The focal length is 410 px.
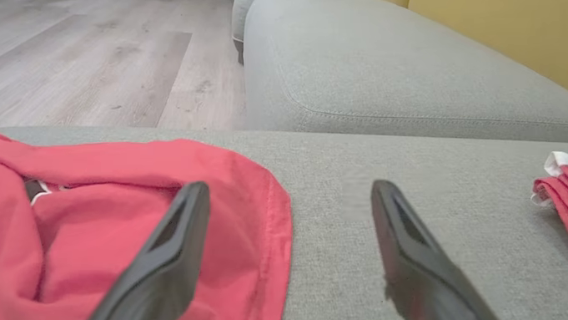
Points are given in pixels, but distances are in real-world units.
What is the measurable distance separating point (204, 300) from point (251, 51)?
0.967m

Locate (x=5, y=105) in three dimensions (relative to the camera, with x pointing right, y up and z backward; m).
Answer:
(-0.858, 0.167, -1.247)

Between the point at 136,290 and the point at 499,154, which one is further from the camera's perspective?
the point at 499,154

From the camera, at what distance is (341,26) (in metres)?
0.896

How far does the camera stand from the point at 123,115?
49.41 inches

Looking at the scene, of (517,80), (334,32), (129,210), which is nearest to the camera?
(129,210)

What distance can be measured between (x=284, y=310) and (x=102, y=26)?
235.2cm

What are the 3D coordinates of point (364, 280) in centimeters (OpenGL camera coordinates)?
(4.4, -6.5, -22.0)

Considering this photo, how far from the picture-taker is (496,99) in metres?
0.619

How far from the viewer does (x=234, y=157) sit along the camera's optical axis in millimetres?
266

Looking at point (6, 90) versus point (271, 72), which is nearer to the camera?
point (271, 72)

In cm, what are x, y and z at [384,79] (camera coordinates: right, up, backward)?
(15.6, 12.4, -62.9)

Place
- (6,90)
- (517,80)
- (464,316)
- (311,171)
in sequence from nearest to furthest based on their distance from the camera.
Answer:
(464,316) → (311,171) → (517,80) → (6,90)

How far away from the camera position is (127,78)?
1.526 m

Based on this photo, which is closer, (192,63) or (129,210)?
(129,210)

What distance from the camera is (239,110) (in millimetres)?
1363

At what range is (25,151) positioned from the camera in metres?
0.230

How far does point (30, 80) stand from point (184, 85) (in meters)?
0.540

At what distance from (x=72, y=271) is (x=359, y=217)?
0.561 ft

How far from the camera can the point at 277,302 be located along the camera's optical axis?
0.201 meters

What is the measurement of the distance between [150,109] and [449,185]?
1.149 metres

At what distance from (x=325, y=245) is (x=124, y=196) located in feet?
0.382

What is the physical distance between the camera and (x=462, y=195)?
299 mm
